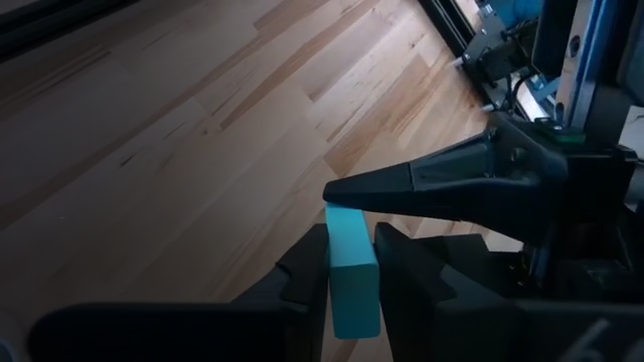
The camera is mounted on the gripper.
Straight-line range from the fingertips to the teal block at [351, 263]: 1.8cm.
